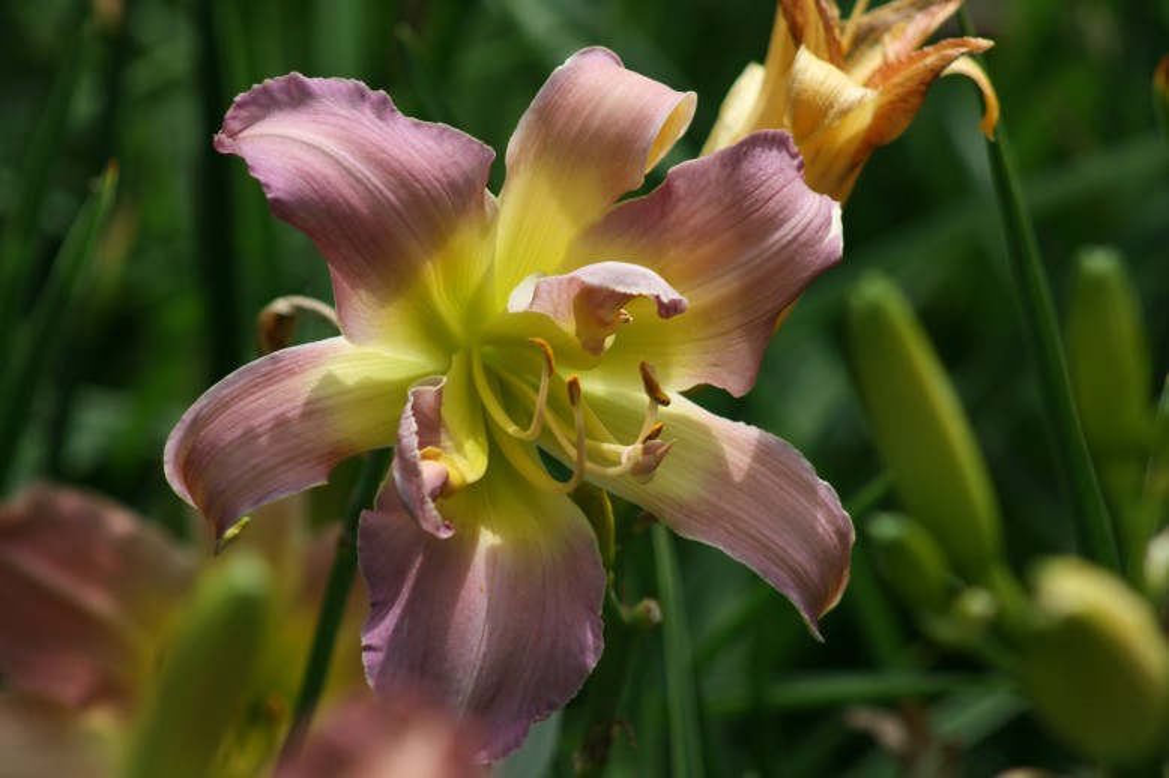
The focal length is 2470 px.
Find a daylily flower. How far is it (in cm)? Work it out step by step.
Location: (520, 368)
Edges: (502, 753), (574, 56)
Span in pixels = √((574 - 502)² + (753 - 56)²) = 701 px
Real span ≈ 14.1 cm
Depth = focal length · real span / span in pixels = 2470 · 14.1 / 701 = 49.7 cm
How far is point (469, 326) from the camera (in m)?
0.524
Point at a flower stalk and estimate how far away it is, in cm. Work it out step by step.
Location: (334, 606)
Edges: (289, 762), (376, 452)
Span in pixels = √((376 - 289)² + (762 - 452)²) = 322 px
Real span ≈ 6.5 cm
Depth = focal length · real span / span in pixels = 2470 · 6.5 / 322 = 49.9 cm
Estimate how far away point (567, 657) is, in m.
0.463
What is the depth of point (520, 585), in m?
0.475
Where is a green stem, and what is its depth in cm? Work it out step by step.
Location: (1048, 355)
Edges: (962, 12), (1106, 566)
Span in pixels = √((1106 - 962)² + (566 - 12)²) = 572 px
Real span ≈ 12.4 cm
Depth = focal length · real span / span in pixels = 2470 · 12.4 / 572 = 53.5 cm
